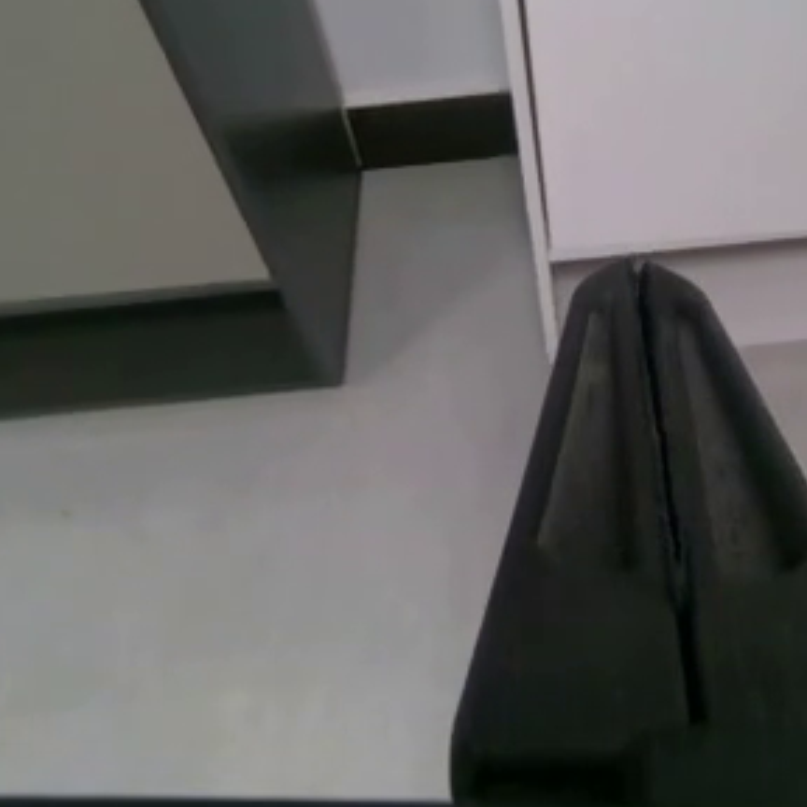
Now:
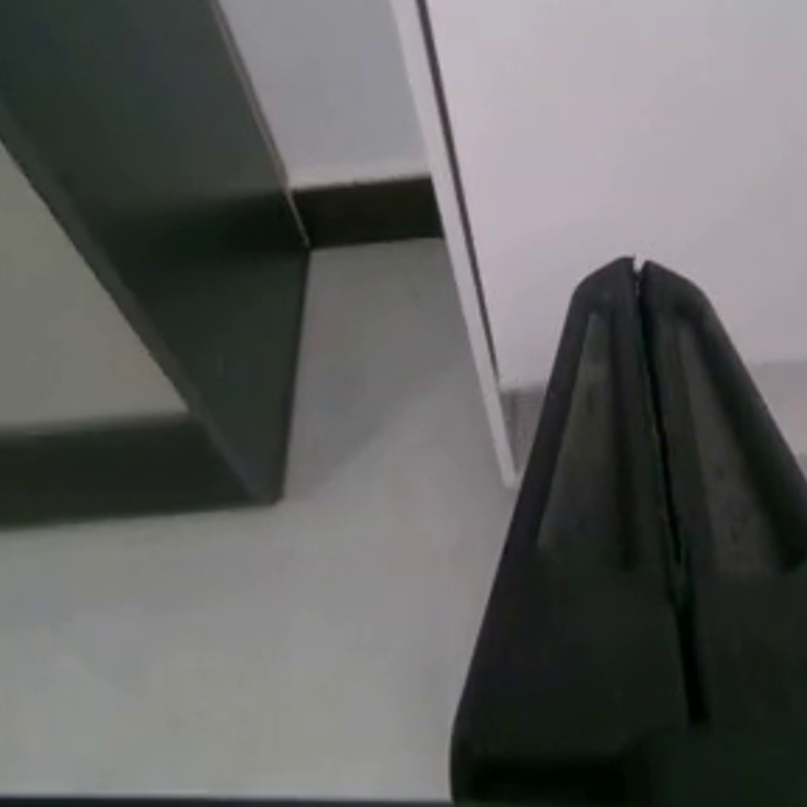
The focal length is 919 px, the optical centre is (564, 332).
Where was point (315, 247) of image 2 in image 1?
[367, 168]
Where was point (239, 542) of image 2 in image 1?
[309, 421]
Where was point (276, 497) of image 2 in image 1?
[339, 382]
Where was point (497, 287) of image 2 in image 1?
[555, 157]
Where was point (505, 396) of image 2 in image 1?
[556, 274]
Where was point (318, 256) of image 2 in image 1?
[370, 176]
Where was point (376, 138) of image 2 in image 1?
[427, 61]
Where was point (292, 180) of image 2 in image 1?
[347, 97]
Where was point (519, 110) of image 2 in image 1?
out of view
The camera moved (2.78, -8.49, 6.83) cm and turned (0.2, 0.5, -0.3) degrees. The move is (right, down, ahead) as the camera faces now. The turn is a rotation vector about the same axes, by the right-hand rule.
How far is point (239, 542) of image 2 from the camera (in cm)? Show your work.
In image 1: (309, 421)
Lens distortion: small
Corrected for the turn = (309, 421) rotated by (-0.2, -0.5, 0.3) degrees = (300, 423)
Shift in y = 423 - 542 = -119 px
Pixels from centre = 423 - 332 = 91 px
Depth = (focal length * move down - pixels from centre * move ahead) / shift = (919 * (-8.49) - 91 * 6.83) / (-119) = (-7802.31 - 621.53) / (-119) = -8423.84 / (-119) = 70.8 cm
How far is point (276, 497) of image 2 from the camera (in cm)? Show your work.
In image 1: (339, 382)
Lens distortion: small
Corrected for the turn = (339, 382) rotated by (-0.2, -0.5, 0.3) degrees = (330, 384)
Shift in y = 384 - 497 = -113 px
Pixels from centre = 384 - 332 = 52 px
Depth = (focal length * move down - pixels from centre * move ahead) / shift = (919 * (-8.49) - 52 * 6.83) / (-113) = (-7802.31 - 355.16) / (-113) = -8157.47 / (-113) = 72.2 cm
